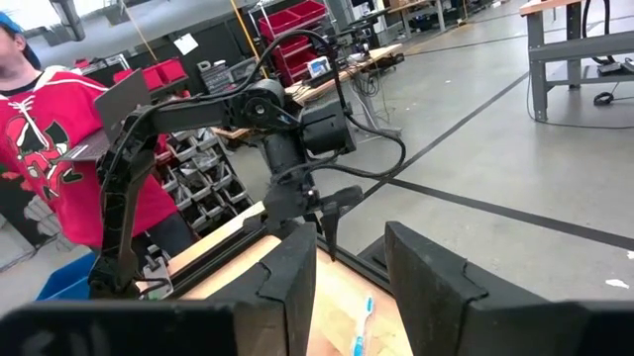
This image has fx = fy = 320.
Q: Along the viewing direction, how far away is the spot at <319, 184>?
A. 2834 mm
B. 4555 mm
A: A. 2834 mm
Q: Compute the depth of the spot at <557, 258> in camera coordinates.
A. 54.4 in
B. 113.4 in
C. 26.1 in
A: A. 54.4 in
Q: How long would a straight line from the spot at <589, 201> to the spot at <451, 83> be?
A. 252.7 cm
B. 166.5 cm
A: A. 252.7 cm
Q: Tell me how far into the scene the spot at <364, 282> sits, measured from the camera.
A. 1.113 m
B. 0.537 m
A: B. 0.537 m
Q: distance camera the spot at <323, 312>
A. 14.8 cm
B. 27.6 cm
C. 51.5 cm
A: C. 51.5 cm
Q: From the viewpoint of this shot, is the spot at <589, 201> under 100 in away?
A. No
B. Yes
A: B. Yes
